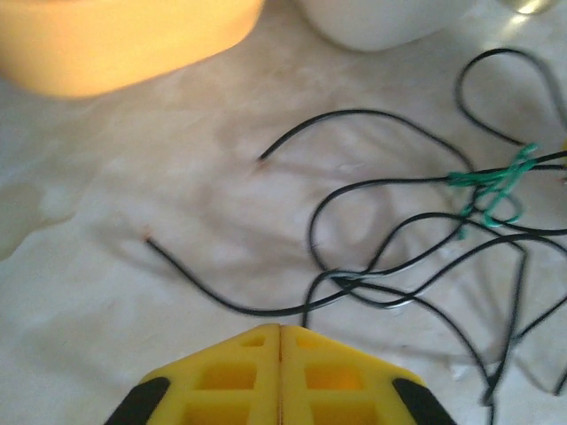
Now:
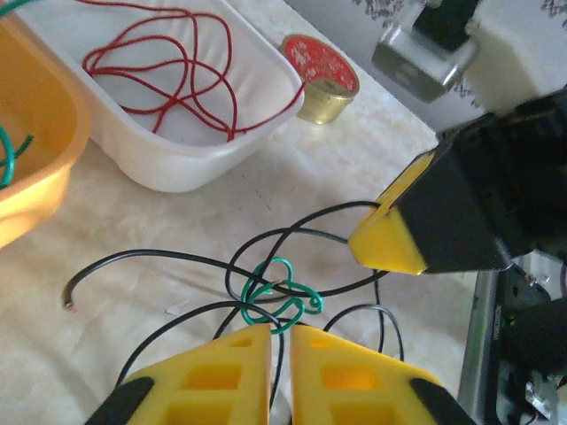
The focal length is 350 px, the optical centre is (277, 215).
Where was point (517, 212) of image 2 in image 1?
out of view
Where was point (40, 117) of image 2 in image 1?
out of view
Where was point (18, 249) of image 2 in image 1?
[205, 71]
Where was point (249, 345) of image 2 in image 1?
on the gripper
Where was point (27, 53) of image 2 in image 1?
out of view
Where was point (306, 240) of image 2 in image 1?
[493, 139]
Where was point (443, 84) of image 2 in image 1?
moved
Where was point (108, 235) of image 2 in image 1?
[287, 79]
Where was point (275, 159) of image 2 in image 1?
[467, 43]
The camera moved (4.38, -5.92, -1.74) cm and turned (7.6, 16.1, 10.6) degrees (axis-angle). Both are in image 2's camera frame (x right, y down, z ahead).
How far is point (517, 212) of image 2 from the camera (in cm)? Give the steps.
In image 1: out of view, so can't triangulate
Estimated depth ≈ 15.2 cm
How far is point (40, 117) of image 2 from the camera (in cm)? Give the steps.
In image 1: out of view, so can't triangulate
Estimated depth ≈ 20.6 cm
